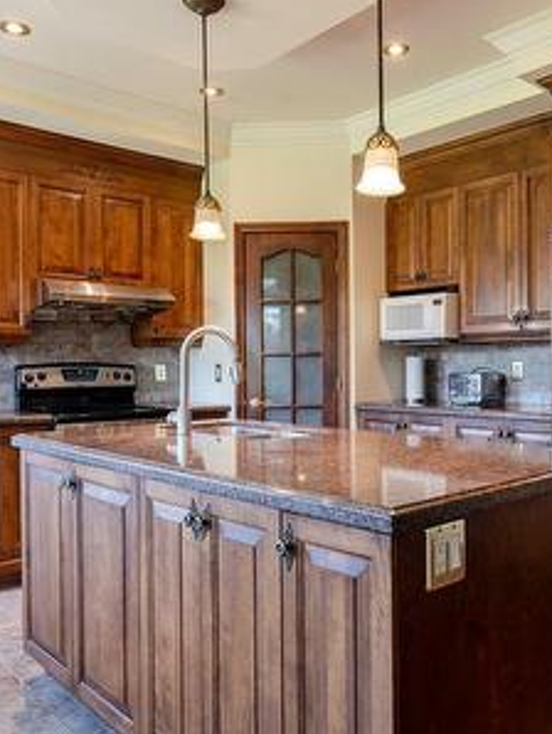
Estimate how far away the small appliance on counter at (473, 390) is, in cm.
447.5
